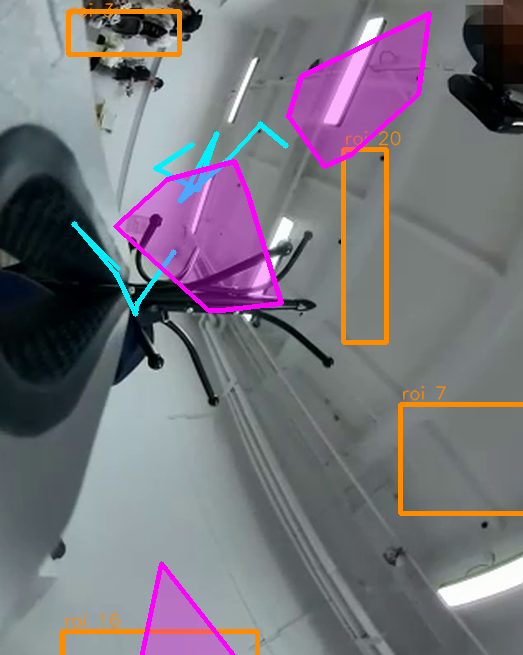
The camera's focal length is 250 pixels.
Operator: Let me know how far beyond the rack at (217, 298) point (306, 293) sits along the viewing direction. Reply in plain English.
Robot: 2.83 m farther.
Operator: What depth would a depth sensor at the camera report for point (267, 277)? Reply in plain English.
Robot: Point (267, 277) sits about 2.60 m away.
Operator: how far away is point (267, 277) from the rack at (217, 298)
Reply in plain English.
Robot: Somewhere around 2.22 m.
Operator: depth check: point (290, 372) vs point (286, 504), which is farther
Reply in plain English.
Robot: Point (290, 372) is further away.
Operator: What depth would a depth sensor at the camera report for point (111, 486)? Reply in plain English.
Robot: 1.95 m, roughly.
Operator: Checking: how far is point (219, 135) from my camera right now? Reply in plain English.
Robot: Roughly 4.20 m.
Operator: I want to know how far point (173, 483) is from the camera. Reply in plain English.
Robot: Somewhere near 2.26 m.
